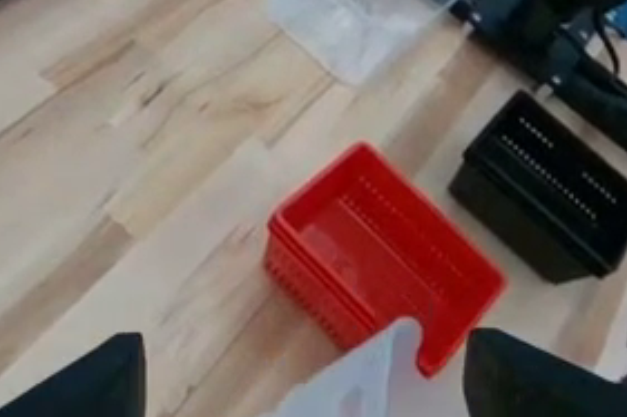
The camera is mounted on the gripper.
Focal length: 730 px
Q1. To end up at the black basket at (536,186), should the red basket at (373,262) be nudged left or right? Return JSON.
A1. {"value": "right"}

Q2. In this gripper camera view, is the black basket at (536,186) too wide to fit between fingers that open to 3.2 inches? Return JSON.
A2. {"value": true}

